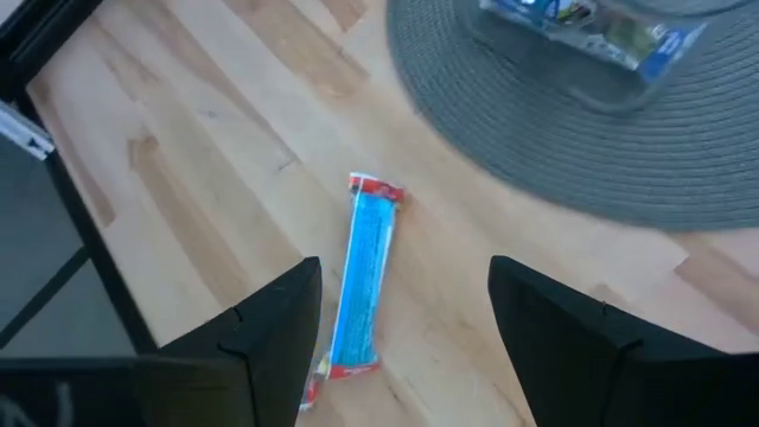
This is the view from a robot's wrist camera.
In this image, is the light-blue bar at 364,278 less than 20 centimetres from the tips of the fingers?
Yes.
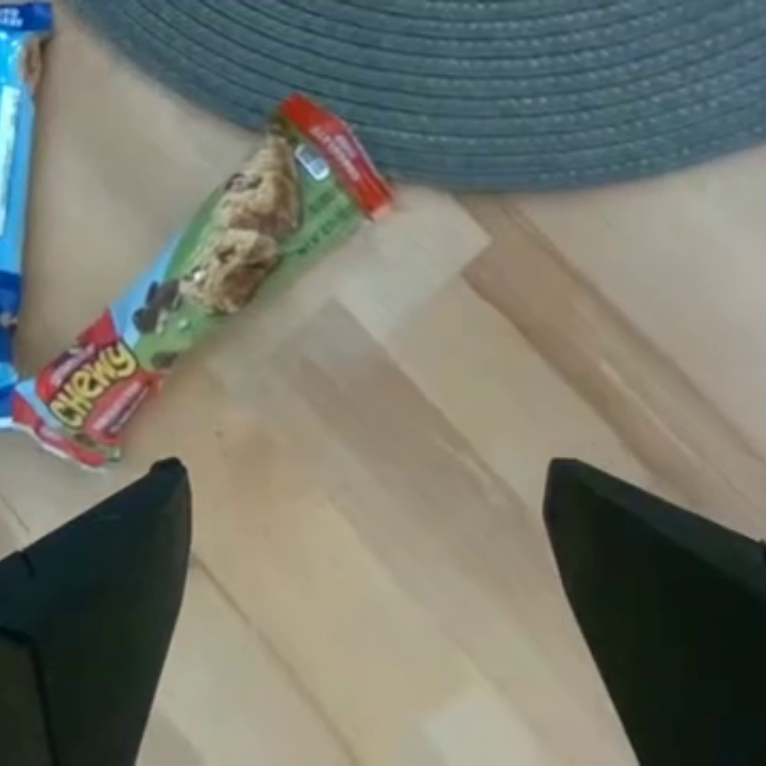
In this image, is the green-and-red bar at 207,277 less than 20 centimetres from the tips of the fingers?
Yes.
